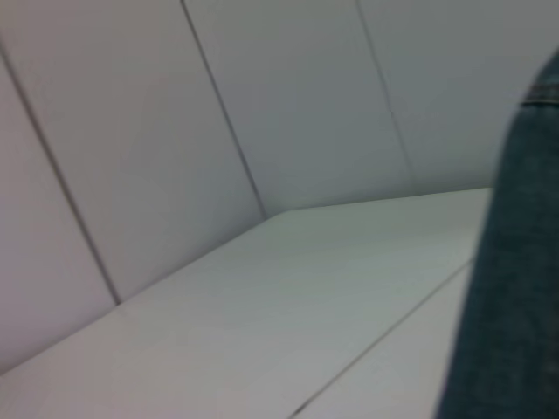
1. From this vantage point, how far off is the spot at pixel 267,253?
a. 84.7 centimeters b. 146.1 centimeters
a
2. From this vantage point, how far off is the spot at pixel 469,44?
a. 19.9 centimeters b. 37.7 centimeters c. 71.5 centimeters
c
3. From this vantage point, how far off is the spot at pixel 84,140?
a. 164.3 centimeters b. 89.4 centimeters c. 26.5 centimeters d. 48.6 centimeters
b
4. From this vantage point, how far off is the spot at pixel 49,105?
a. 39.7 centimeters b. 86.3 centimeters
b
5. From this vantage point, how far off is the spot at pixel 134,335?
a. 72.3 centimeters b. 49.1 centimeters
a
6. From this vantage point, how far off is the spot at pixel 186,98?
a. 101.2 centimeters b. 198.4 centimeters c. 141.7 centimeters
a
